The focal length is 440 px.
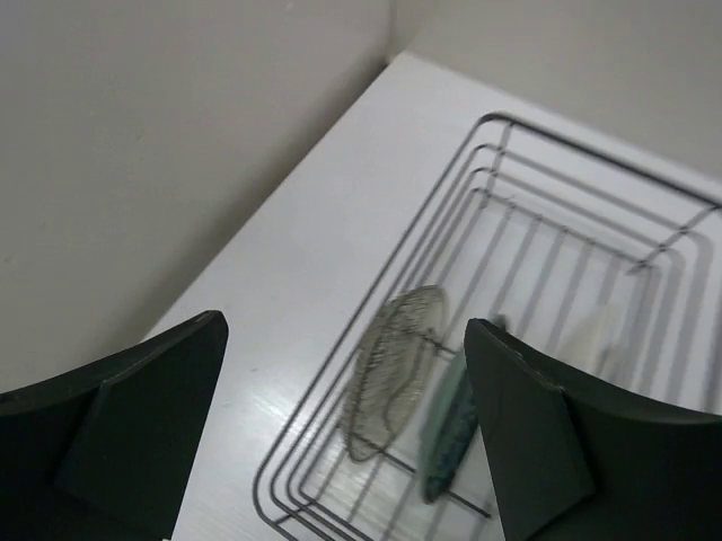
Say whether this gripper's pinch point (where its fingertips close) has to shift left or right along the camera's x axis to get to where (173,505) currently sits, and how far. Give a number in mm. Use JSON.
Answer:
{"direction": "left", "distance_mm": 42}

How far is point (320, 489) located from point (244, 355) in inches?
5.53

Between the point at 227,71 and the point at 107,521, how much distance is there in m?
0.387

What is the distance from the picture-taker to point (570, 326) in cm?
44.8

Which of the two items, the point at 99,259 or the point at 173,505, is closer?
the point at 173,505

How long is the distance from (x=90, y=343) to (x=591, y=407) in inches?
17.24

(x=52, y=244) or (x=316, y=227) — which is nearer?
(x=52, y=244)

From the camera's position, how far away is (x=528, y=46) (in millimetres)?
547

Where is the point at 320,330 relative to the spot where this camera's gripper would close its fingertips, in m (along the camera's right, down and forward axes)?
(-0.034, 0.039, 0.289)

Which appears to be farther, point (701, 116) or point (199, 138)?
point (701, 116)

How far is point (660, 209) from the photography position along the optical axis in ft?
1.706

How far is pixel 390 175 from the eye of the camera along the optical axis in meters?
0.531

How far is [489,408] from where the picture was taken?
0.395ft

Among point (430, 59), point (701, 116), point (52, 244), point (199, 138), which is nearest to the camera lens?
point (52, 244)

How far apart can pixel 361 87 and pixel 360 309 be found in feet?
1.182

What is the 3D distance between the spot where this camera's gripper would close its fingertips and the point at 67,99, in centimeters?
25.4

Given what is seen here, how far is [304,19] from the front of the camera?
0.451 metres

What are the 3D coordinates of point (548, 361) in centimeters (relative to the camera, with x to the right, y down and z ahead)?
(4.3, 2.0, 10.1)

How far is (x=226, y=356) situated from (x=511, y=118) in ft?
1.180

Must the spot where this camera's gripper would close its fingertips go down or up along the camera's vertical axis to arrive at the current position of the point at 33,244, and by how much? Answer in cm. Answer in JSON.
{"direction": "up", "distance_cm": 3.8}

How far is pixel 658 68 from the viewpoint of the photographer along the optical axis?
1.592 feet

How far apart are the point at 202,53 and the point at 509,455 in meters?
0.373

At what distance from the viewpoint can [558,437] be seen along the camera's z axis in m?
0.078

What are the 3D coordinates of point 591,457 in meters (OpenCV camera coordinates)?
(0.035, 0.028, 0.067)

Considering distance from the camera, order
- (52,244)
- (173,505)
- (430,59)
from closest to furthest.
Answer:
(173,505), (52,244), (430,59)

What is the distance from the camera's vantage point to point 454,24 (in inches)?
22.75

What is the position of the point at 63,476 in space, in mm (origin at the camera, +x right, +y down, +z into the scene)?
(-48, 33, 71)
